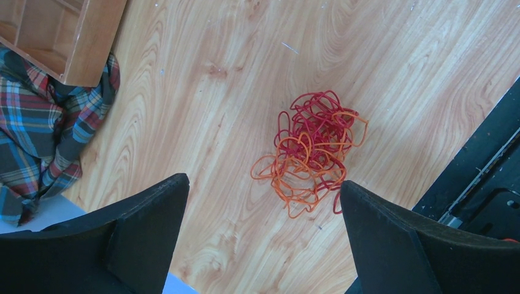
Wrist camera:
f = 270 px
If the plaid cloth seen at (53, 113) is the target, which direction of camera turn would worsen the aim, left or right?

right

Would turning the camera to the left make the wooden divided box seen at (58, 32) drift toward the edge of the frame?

no

